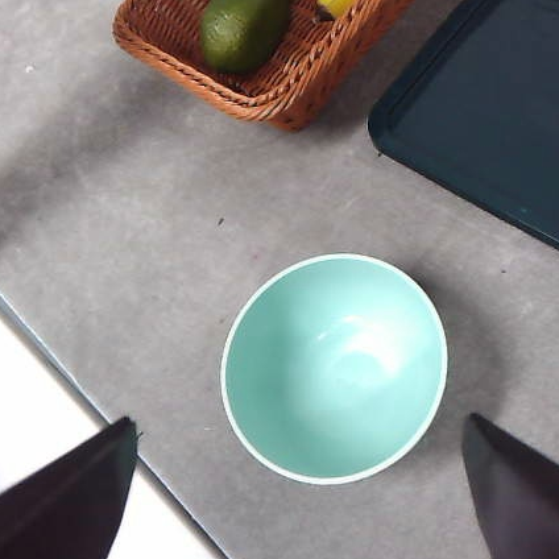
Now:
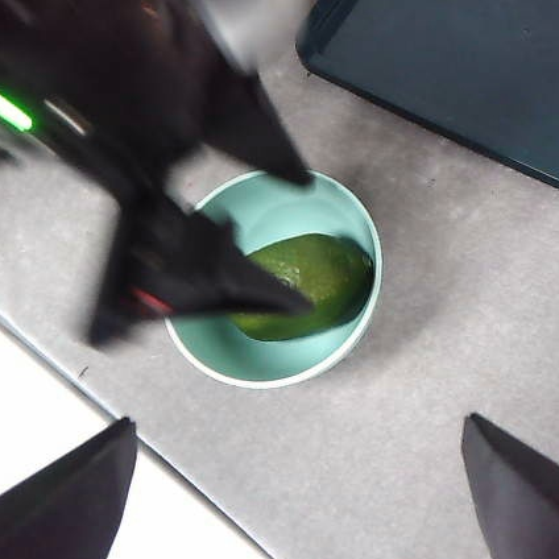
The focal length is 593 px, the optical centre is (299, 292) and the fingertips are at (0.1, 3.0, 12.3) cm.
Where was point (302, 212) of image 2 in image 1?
[363, 300]
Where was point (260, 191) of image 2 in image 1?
[322, 277]
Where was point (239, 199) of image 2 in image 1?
[302, 284]
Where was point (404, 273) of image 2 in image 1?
[468, 367]
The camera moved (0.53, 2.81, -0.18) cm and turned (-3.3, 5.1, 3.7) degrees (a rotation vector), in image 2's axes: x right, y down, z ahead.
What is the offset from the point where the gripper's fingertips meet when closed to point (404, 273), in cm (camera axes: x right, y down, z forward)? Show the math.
In image 1: (468, 367)
Lens distortion: small
Corrected for the turn = (468, 367) rotated by (3.3, -5.1, -3.7) degrees = (415, 322)
Disparity in y = 322 - 273 = 49 px
Pixels from centre = 322 - 292 = 30 px
Depth = (focal length * move down - pixels from centre * move ahead) / disparity = (593 * 2.81 - 30 * (-0.18)) / 49 = (1666.33 - (-5.4)) / 49 = 1671.73 / 49 = 34.1 cm
Right of the camera = (x - centre x) * depth / focal length = (404 - 299) * 34.1 / 593 = 6.0 cm
Down from the camera = (y - centre y) * depth / focal length = (273 - 292) * 34.1 / 593 = -1.1 cm
From the fingertips = (right, down, depth) - fingertips = (6.0, -1.1, 34.1) - (0.1, 3.0, 12.3) = (5.9, -4.1, 21.8) cm
Would closing now pinch that exact spot? no
